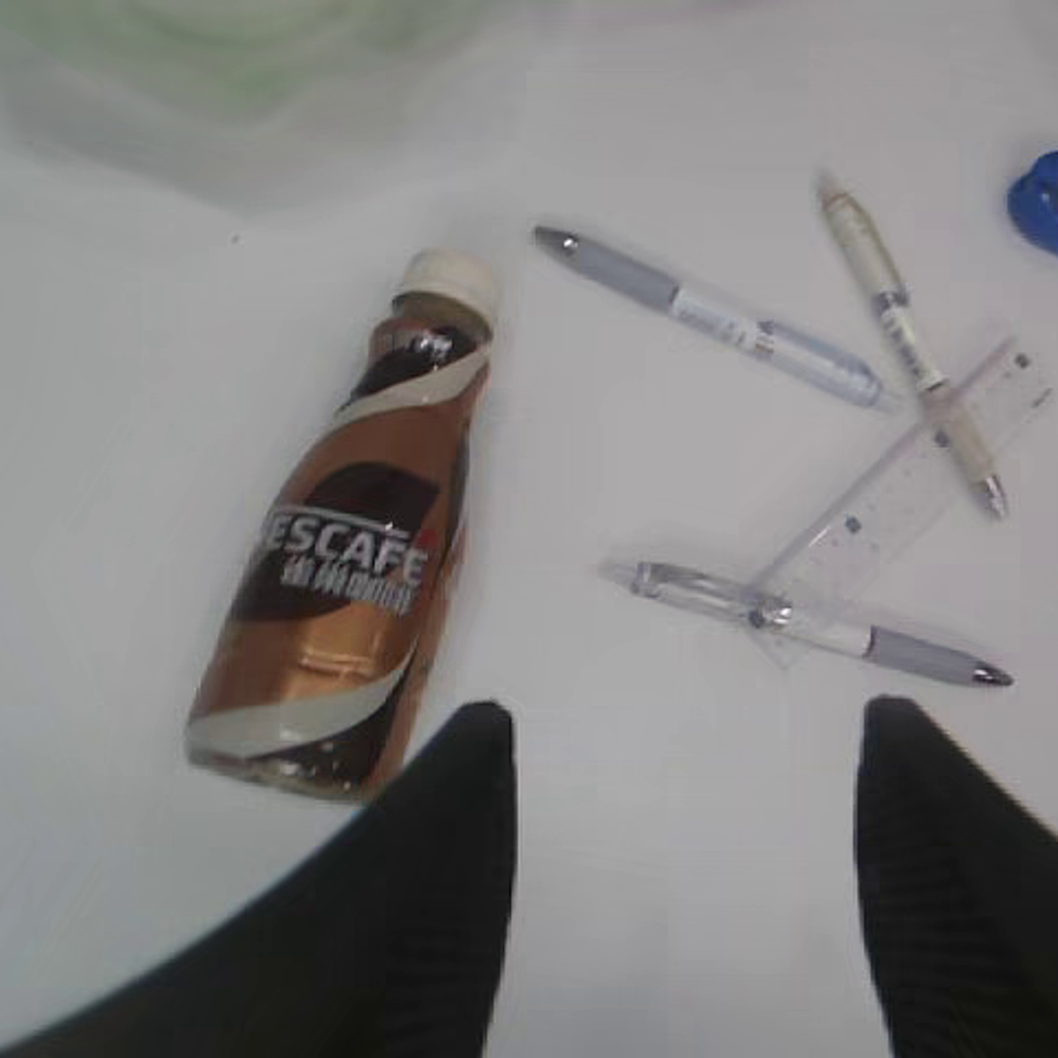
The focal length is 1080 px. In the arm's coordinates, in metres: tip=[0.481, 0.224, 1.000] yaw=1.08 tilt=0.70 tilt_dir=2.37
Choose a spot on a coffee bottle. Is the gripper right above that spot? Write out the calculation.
Coffee bottle: at (349, 585)
Where the gripper would land: (504, 812)
Gap right in the image ≈ -0.050 m
Gap up in the image ≈ 0.057 m
Image right, in the arm's axes = (cos(yaw), sin(yaw)) = (cos(1.08), sin(1.08)) = (0.471, 0.882)
Image up, in the arm's axes = (-sin(yaw), cos(yaw)) = (-0.882, 0.471)
Move = gap right * image right + gap up * image up = -0.050 * (0.471, 0.882) + 0.057 * (-0.882, 0.471) = (-0.074, -0.017) m
Target = tip + move = (0.481, 0.224) + (-0.074, -0.017) = (0.407, 0.207) m
Length of the move = sqrt((-0.074)^2 + (-0.017)^2) = 0.076 m
Lined up (within 0.02 m)? 0.076 >= 0.02, so no
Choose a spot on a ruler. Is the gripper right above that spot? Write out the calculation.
Ruler: at (909, 494)
Where the gripper would land: (504, 812)
Gap right in the image ≈ 0.137 m
Gap up in the image ≈ 0.112 m
Image right, in the arm's axes = (cos(yaw), sin(yaw)) = (cos(1.08), sin(1.08)) = (0.471, 0.882)
Image up, in the arm's axes = (-sin(yaw), cos(yaw)) = (-0.882, 0.471)
Move = gap right * image right + gap up * image up = 0.137 * (0.471, 0.882) + 0.112 * (-0.882, 0.471) = (-0.034, 0.174) m
Target = tip + move = (0.481, 0.224) + (-0.034, 0.174) = (0.447, 0.398) m
Length of the move = sqrt((-0.034)^2 + 0.174^2) = 0.177 m
Lined up (within 0.02 m)? 0.177 >= 0.02, so no
